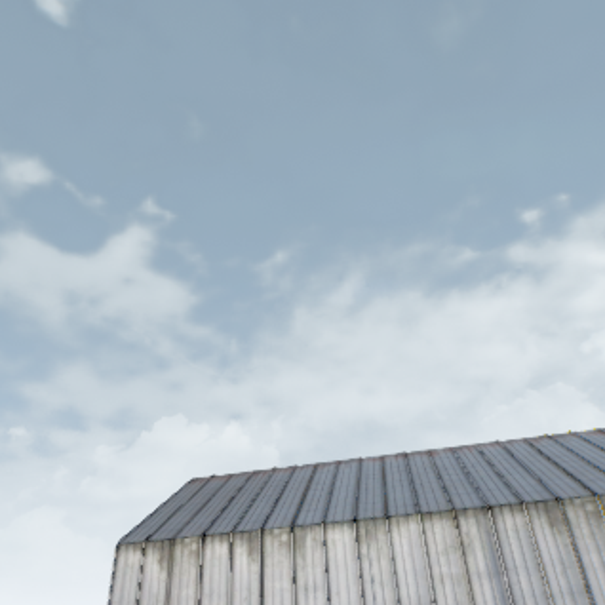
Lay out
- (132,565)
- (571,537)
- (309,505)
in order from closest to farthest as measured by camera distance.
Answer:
(571,537)
(132,565)
(309,505)

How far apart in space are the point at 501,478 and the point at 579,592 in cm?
745

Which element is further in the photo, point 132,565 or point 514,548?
point 132,565

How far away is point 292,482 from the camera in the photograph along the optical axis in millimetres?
35525

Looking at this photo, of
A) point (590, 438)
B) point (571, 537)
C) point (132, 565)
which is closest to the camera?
point (571, 537)

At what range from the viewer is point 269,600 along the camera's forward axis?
24.9 m

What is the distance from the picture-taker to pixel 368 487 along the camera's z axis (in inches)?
1254

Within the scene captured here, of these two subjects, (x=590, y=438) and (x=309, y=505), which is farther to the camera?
(x=590, y=438)

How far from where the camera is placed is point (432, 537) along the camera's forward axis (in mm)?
25563

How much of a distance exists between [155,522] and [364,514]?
11.5m

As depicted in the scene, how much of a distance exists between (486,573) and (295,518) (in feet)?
28.8

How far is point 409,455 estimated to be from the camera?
38192 millimetres

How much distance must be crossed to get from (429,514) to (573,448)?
1239cm

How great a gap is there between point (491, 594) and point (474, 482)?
6.79m

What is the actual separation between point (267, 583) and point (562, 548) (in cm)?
1231

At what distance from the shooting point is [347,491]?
3164 cm

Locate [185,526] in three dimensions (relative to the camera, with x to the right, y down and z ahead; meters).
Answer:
(-6.02, 11.62, 29.39)

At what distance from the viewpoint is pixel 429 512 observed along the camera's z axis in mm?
26346

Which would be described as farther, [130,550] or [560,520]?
[130,550]

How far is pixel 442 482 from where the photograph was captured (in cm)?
3095

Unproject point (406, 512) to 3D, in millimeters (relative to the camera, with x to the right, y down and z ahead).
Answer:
(4577, 9707, 26732)

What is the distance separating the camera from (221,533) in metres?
27.3

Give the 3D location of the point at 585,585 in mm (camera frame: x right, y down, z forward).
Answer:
(10894, 11204, 23237)
